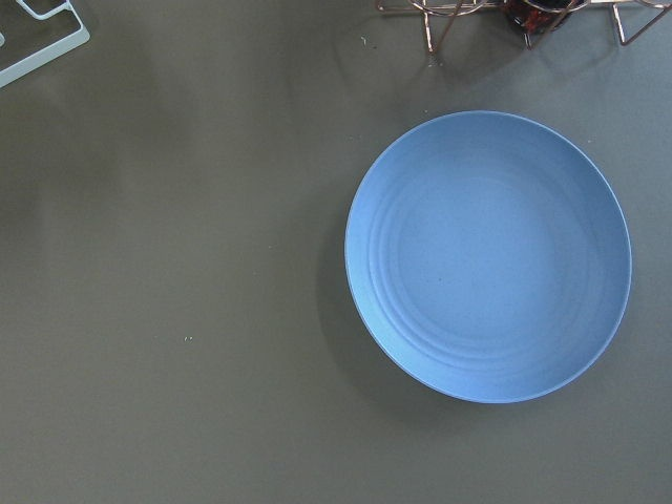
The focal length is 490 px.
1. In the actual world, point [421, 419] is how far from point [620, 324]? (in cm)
18.3 centimeters
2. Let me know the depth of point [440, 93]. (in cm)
42.0 centimeters
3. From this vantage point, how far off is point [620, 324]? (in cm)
40.2 centimeters
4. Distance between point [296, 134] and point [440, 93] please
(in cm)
12.9 centimeters
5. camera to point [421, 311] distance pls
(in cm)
38.7 centimeters
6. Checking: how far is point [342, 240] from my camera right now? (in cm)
39.5 centimeters
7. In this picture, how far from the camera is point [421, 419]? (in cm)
37.8 centimeters
